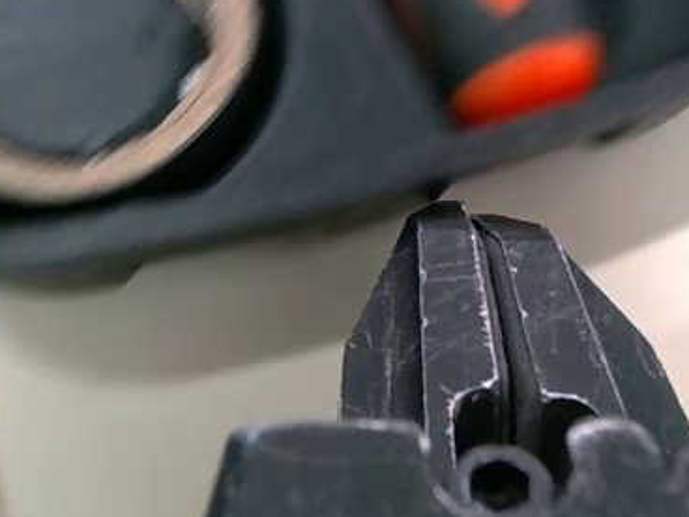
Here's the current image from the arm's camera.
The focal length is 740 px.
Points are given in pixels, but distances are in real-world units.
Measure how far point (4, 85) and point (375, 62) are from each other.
It's about 2.0 inches.

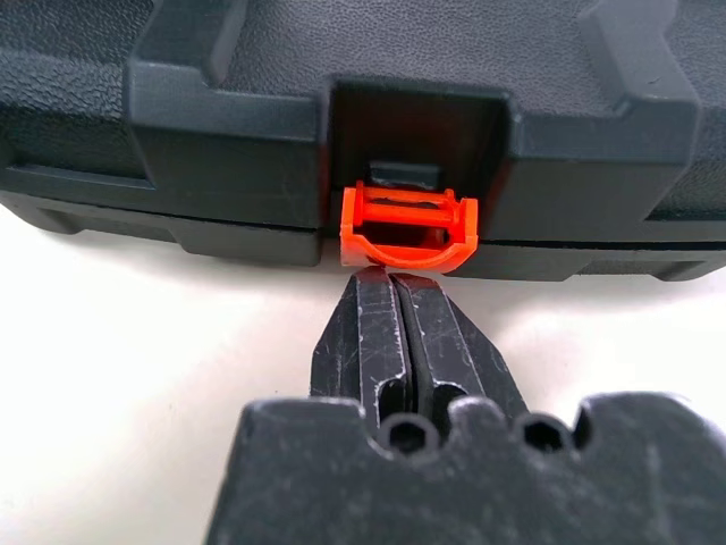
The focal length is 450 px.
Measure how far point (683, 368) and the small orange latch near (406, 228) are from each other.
It's about 3.8 inches.

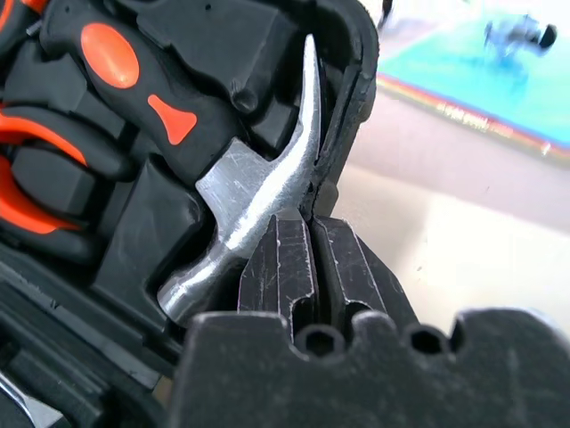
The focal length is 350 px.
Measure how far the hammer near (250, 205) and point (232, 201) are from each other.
It's about 0.2 inches.

